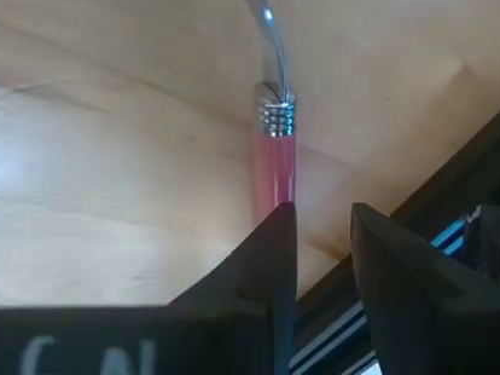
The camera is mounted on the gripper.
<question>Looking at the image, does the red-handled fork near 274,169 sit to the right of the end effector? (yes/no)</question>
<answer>no</answer>
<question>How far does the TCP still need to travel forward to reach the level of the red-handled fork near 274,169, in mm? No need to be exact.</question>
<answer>13</answer>
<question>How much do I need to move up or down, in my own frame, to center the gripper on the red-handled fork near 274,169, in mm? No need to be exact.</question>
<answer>11 up</answer>
